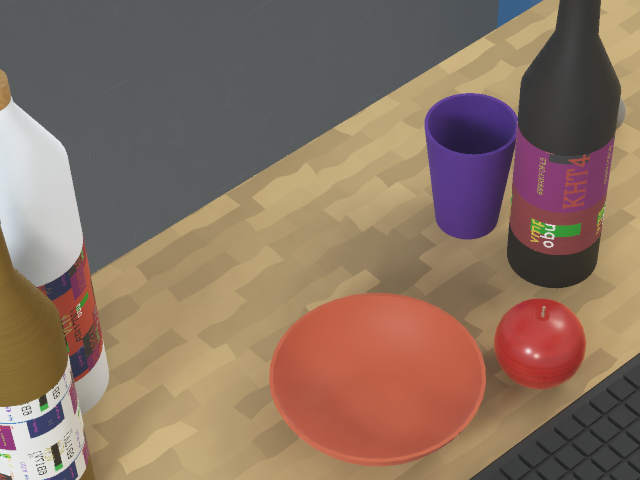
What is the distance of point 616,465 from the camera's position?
1.194 meters

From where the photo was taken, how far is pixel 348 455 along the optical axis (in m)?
1.171

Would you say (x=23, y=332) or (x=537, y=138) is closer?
(x=23, y=332)

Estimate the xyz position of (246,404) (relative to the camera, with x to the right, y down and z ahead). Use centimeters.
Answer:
(-5.7, 12.8, 126.1)

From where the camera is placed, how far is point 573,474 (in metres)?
1.190

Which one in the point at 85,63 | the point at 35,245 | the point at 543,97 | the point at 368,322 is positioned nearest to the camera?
the point at 35,245

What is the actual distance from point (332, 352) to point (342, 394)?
37 millimetres

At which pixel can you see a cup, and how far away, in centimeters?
(469, 176), 131.2 centimeters

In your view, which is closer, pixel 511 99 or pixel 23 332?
pixel 23 332

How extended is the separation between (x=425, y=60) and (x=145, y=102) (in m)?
0.500

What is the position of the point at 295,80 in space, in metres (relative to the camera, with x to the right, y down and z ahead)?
(-0.043, -0.280, 2.838)

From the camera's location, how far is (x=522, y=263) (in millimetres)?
1333

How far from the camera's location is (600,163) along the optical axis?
1246 mm

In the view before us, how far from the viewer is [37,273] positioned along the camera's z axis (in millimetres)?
1134

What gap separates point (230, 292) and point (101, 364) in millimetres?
141

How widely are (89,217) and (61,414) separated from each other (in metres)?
1.528

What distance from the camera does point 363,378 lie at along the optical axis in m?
1.271

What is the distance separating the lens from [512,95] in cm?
150.4
